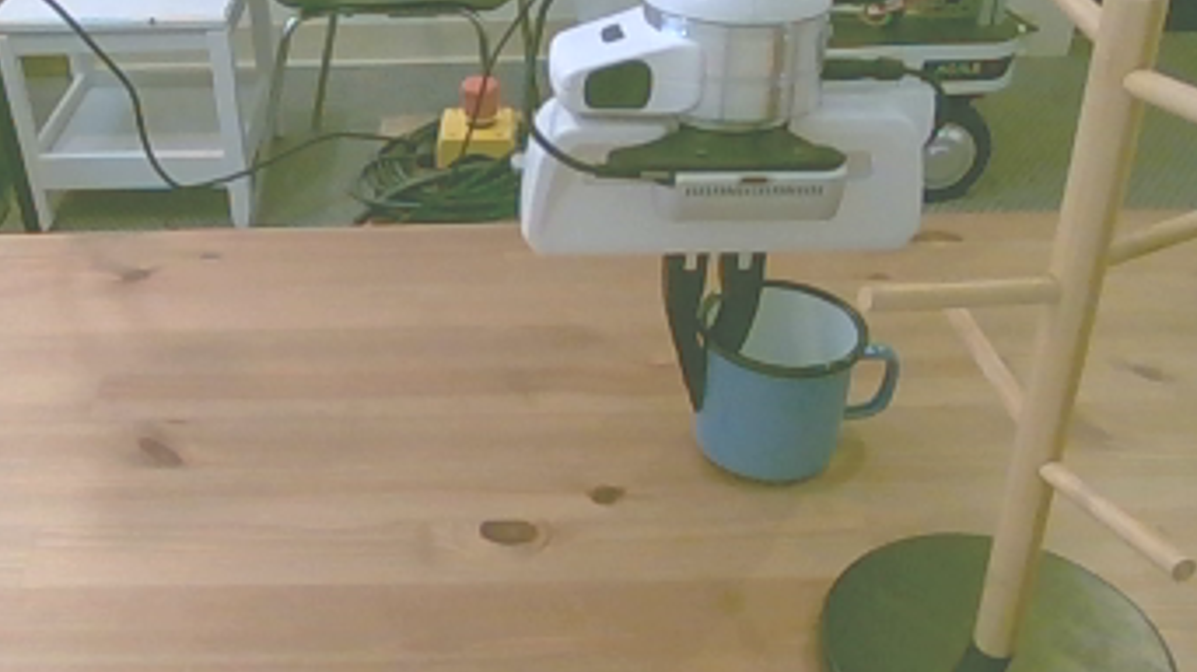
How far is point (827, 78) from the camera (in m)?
0.663
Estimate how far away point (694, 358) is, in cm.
73.0
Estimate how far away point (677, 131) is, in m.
0.661
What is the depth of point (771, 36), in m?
0.614
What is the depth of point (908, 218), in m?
0.684
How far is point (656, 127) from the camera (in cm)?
64.9
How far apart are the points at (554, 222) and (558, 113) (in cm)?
5.5
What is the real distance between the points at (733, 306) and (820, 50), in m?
0.144
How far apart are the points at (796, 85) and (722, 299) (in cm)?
12.8
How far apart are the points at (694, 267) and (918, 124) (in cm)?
12.8
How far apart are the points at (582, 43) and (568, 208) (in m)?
0.080
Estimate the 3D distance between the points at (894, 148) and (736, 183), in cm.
7.7
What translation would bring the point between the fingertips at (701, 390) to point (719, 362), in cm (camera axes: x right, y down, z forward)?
0.5, -1.6, -2.1
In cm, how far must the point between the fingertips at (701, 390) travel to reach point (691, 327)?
4.8
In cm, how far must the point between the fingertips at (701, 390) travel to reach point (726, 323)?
4.9
